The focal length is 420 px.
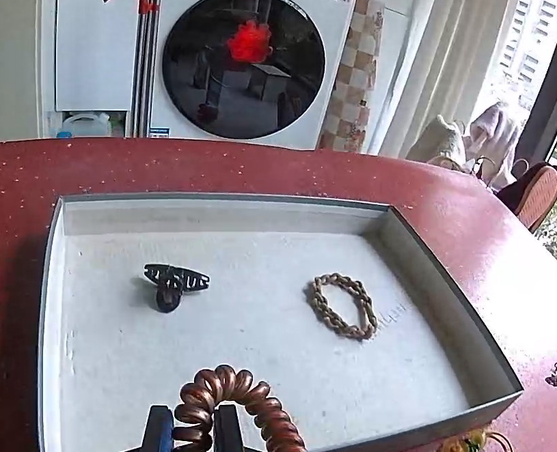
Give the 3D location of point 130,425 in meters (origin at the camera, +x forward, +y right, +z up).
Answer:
(0.185, -0.073, -0.100)

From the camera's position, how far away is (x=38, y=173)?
1.199 ft

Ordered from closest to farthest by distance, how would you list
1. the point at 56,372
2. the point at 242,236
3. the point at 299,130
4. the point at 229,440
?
the point at 229,440
the point at 56,372
the point at 242,236
the point at 299,130

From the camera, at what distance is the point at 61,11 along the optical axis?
964 millimetres

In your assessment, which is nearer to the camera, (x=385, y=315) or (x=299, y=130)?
(x=385, y=315)

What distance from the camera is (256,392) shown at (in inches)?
4.77

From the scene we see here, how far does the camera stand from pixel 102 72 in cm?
111.7

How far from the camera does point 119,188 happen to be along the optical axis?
36.9 cm

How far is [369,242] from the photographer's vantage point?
1.280ft

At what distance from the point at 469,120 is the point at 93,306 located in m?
1.21

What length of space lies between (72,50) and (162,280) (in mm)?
1085

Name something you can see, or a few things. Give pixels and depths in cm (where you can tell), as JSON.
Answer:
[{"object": "grey tray", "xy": [430, 260], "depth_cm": 34.3}, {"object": "black hair clip", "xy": [173, 284], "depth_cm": 25.7}, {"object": "copper spiral hair tie", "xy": [259, 410]}, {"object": "braided bracelet", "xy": [341, 304]}]

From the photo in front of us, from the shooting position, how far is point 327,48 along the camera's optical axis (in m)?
1.26

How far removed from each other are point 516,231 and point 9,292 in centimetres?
61.5

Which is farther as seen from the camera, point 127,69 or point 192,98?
point 192,98

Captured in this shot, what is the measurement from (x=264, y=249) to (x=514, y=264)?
33.2cm

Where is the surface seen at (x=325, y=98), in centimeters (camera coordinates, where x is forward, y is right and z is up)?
(137.2, 16.8, 42.9)

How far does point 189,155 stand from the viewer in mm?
455
